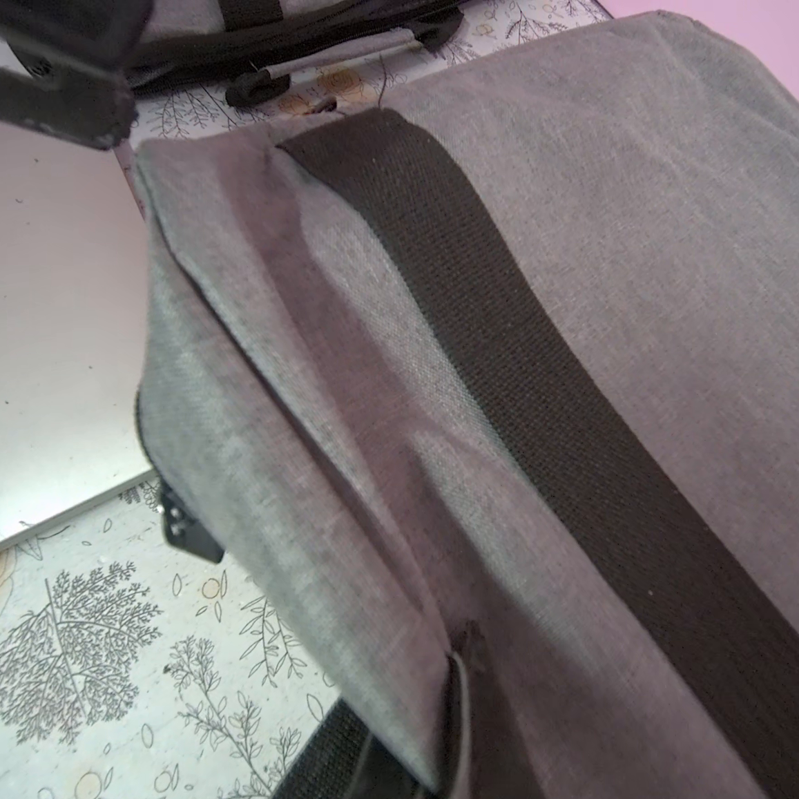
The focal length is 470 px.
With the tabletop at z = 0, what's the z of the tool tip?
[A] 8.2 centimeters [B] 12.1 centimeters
B
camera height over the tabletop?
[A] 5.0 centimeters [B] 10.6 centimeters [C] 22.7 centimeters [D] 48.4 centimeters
C
